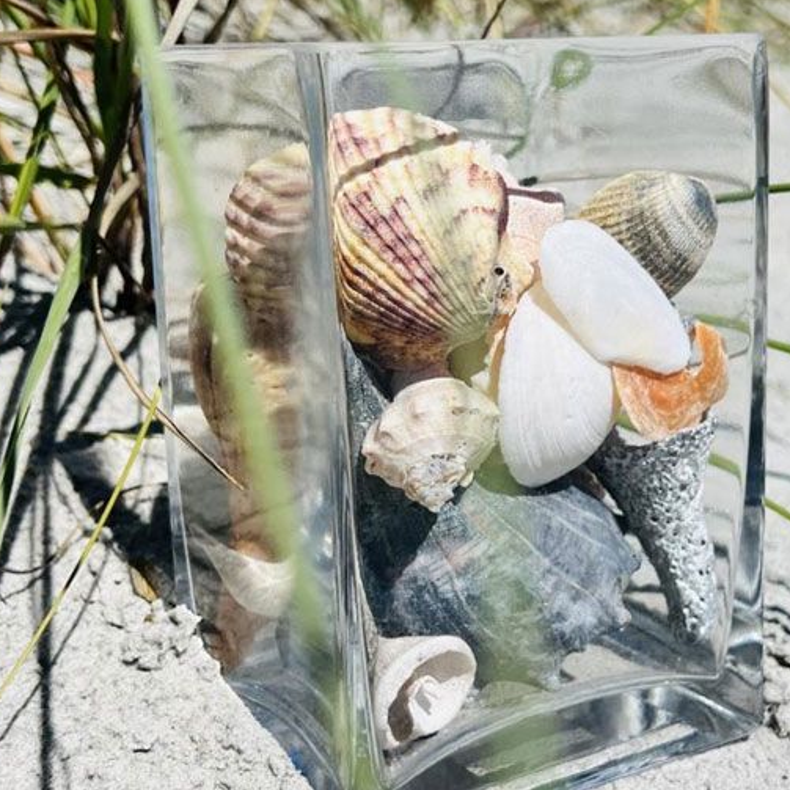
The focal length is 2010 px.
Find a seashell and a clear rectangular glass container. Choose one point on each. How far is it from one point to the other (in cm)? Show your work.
Seashell: at (495, 570), depth ≈ 37.6 cm
Clear rectangular glass container: at (493, 526), depth ≈ 37.7 cm
Difference in the image plane ≈ 0.8 cm
Depth difference = 37.7 - 37.6 = 0.1 cm
Straight-line distance = sqrt(difference in the image plane^2 + depth difference^2) = sqrt(0.8^2 + 0.1^2) = 0.8 cm
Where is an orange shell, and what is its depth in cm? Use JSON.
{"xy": [676, 388], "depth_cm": 39.1}
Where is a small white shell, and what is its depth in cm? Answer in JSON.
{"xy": [550, 395], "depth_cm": 37.3}
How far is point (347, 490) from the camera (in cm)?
35.8
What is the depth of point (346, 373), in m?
0.36
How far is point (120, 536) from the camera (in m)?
0.44
